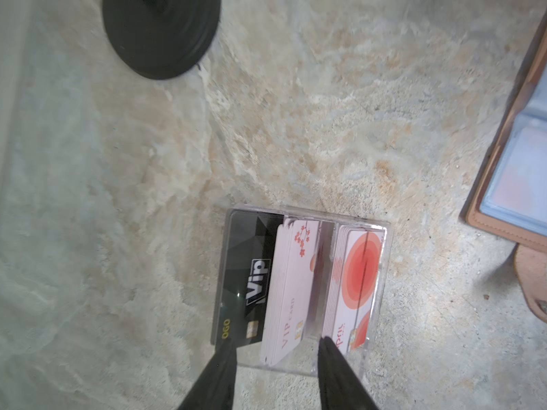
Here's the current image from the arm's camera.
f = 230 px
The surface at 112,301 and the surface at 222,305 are 6.4 inches apart.
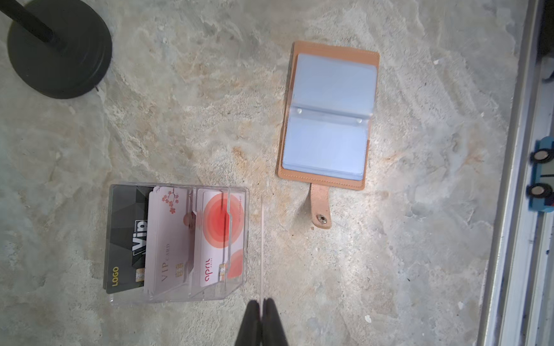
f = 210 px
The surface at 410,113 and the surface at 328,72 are 4.5 inches apart.
